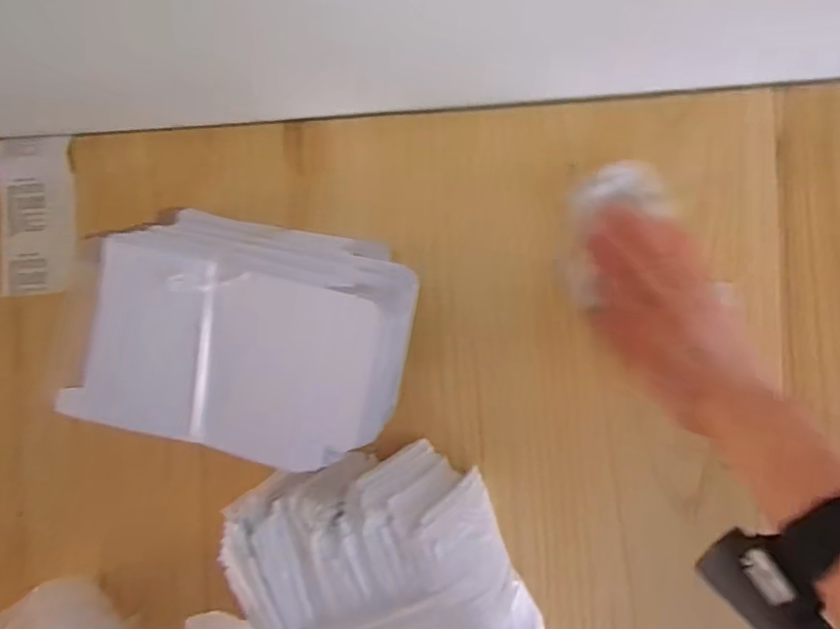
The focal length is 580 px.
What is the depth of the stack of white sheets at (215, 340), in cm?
37.6
